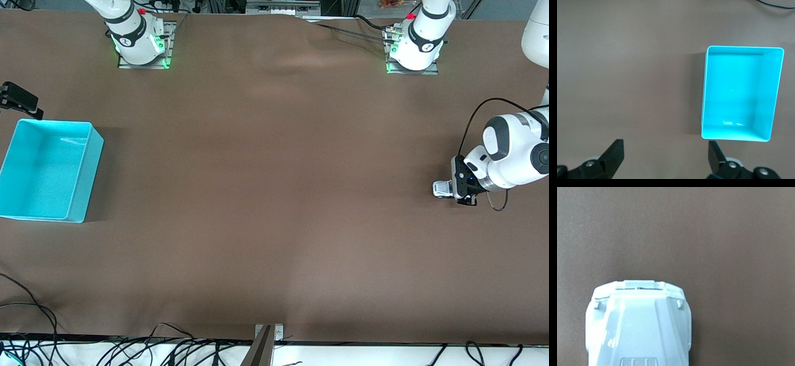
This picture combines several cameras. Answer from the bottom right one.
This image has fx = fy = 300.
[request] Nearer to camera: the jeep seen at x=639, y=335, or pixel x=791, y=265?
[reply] jeep seen at x=639, y=335
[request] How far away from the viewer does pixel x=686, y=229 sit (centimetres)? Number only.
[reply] 16.9
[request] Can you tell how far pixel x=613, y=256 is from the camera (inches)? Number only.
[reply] 6.4
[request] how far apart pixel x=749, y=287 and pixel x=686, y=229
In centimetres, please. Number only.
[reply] 4.9
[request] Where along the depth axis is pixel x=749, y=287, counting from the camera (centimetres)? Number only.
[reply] 17.4
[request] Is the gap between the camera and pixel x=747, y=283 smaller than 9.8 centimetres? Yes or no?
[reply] no
